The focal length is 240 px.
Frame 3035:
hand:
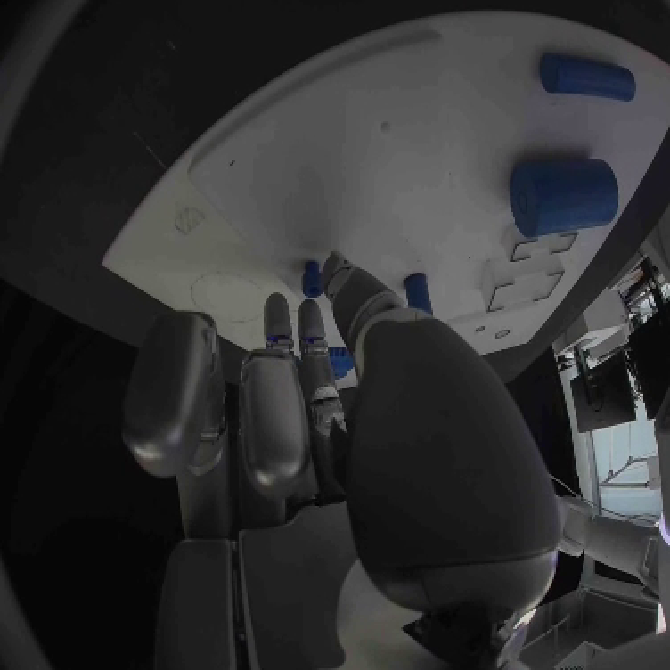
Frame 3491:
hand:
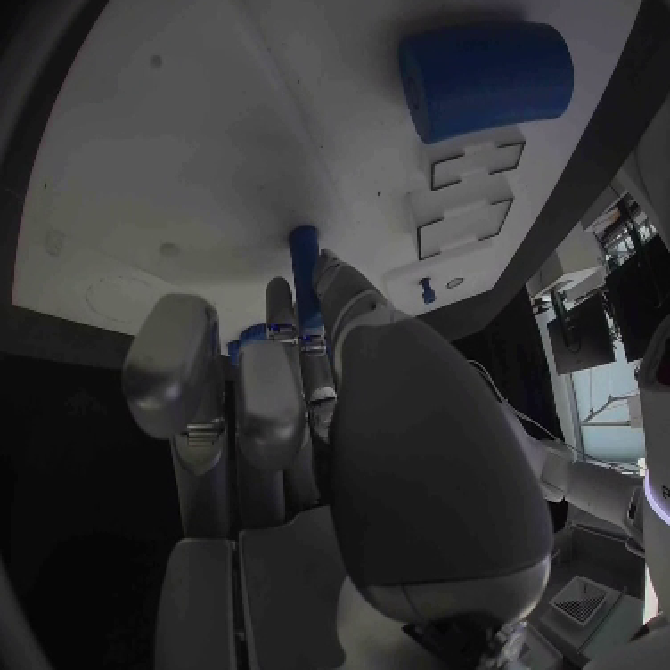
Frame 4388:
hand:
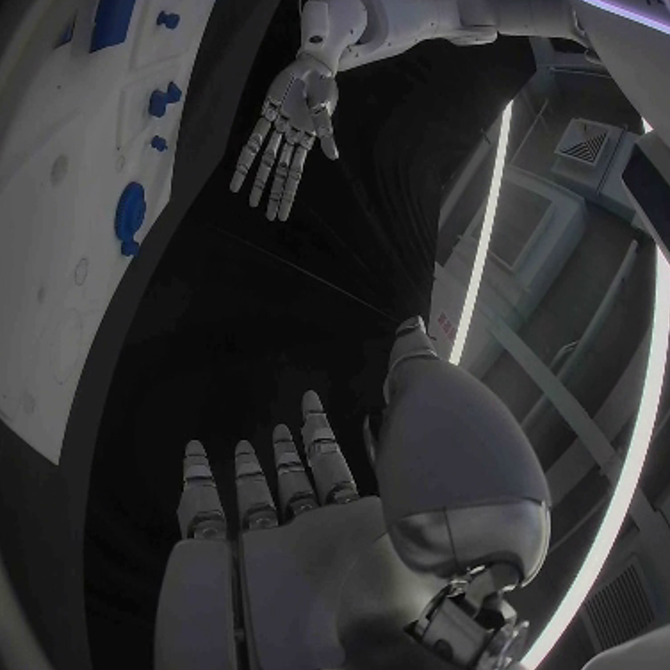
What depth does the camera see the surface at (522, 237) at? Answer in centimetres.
172.2 cm
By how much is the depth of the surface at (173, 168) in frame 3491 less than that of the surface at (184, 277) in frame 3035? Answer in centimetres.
8.1 cm
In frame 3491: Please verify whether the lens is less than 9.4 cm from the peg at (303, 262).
No
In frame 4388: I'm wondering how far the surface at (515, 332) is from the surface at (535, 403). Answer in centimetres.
56.4 cm
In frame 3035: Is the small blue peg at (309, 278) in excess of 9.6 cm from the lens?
Yes
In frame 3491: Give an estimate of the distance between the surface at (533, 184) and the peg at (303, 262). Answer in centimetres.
17.6 cm
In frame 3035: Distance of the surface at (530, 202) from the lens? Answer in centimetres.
8.7 cm
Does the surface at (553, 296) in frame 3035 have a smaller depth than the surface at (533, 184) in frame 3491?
No
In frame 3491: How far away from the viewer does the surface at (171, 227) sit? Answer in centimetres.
9.6 cm
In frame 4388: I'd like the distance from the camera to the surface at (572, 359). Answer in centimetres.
137.2 cm
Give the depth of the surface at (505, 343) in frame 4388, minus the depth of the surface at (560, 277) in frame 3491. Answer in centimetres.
79.3 cm
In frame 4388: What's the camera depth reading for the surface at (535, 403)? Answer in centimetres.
164.4 cm
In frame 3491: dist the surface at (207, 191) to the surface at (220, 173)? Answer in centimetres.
0.9 cm
